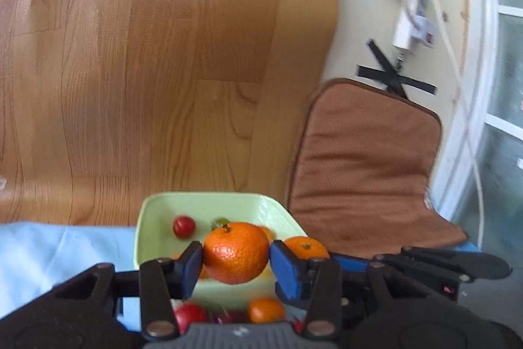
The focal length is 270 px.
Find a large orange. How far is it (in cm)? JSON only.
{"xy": [236, 252], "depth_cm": 14.1}
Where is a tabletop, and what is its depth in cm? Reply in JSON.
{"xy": [33, 250], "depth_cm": 24.2}
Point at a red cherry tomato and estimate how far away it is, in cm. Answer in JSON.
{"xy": [183, 227], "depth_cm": 31.8}
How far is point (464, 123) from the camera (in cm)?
45.0
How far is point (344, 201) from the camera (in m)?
0.438
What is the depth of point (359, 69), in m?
0.374
